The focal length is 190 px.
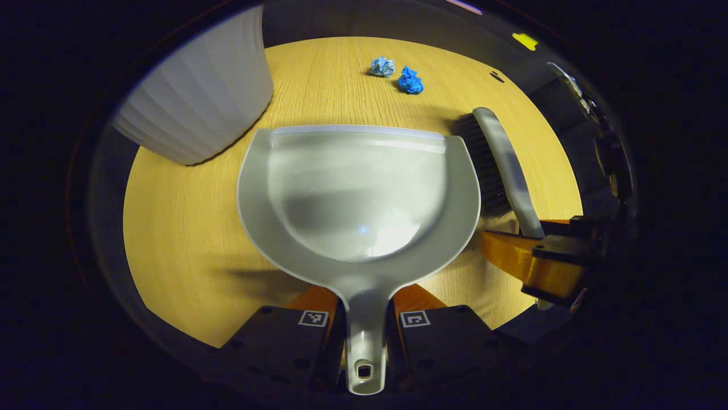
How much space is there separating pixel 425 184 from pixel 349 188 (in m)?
0.067

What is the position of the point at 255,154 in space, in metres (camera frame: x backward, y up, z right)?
(-0.128, 0.051, -0.091)

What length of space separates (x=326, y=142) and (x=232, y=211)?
0.378 feet

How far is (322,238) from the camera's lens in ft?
0.465

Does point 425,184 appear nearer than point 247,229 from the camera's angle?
No

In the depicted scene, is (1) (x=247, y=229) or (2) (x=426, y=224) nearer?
(1) (x=247, y=229)

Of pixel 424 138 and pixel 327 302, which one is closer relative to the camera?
pixel 327 302

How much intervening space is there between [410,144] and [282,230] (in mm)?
139

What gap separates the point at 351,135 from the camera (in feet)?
0.486

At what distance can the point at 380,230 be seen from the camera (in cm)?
14.6

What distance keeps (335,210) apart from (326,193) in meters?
0.017

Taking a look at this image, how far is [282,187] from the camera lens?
0.144m

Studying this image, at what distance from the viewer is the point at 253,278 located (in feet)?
0.436

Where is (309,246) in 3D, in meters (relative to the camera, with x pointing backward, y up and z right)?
(-0.139, -0.035, -0.044)

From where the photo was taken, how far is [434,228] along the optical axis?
145mm

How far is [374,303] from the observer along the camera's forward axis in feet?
0.321

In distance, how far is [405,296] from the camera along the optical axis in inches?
3.76

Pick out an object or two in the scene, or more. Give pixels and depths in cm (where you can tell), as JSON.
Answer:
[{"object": "grey dustpan", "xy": [358, 194], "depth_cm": 15.0}, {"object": "small grey broom", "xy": [503, 165]}, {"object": "wooden desktop", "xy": [182, 228]}, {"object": "white ribbed garbage bin", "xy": [193, 97]}]
